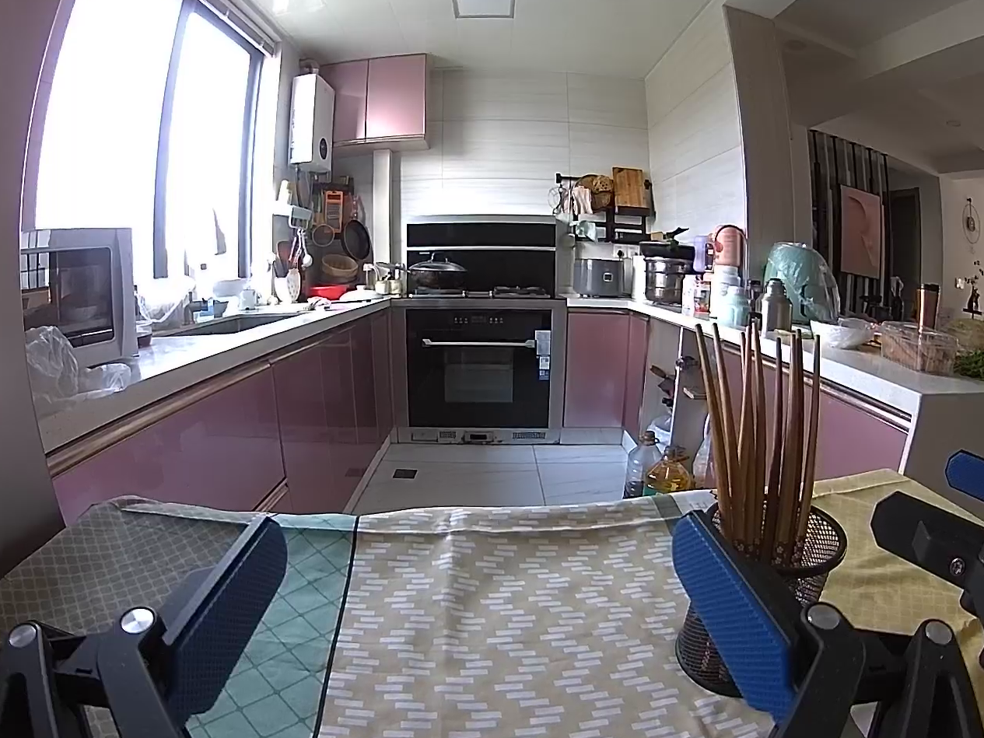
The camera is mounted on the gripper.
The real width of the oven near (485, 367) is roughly 0.82 metres.
